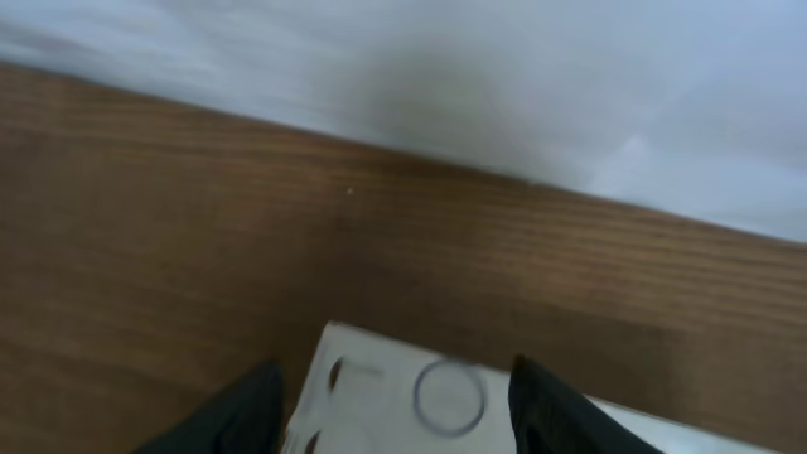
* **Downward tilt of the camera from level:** 65 deg
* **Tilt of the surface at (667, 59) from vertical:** 2 deg
